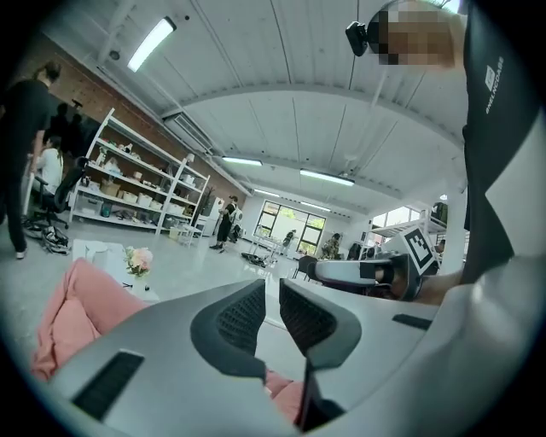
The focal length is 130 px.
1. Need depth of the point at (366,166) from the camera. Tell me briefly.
Looks like 2.55 meters.
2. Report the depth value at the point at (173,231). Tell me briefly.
About 3.31 meters from the camera.
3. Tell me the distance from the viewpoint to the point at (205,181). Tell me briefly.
Approximately 4.42 meters.
